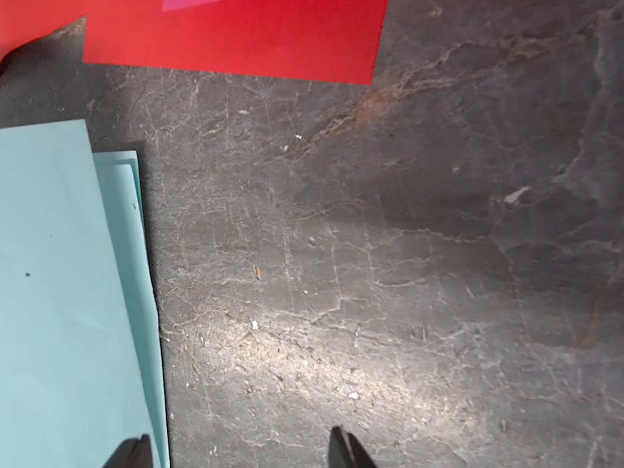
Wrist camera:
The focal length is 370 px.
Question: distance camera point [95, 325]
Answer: 18.3 cm

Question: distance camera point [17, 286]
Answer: 16.0 cm

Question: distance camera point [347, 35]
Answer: 14.9 cm

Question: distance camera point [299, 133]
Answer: 16.0 cm

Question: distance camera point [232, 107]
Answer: 16.7 cm

